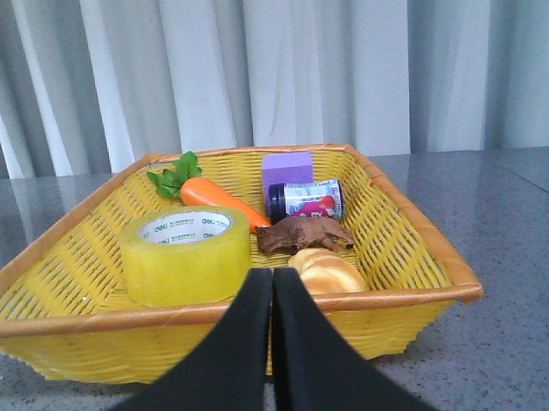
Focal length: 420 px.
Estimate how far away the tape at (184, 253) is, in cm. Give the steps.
True size: about 10.0 cm
Edge pixels: (123, 261), (249, 250)
Size in pixels = sqrt((249 - 123)^2 + (261 - 250)^2) = 126 px
Depth = focal length * true size / size in pixels = 420 * 10.0 / 126 = 33.3 cm
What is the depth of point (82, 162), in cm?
76.7
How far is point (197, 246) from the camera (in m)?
0.320
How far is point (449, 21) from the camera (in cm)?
65.8
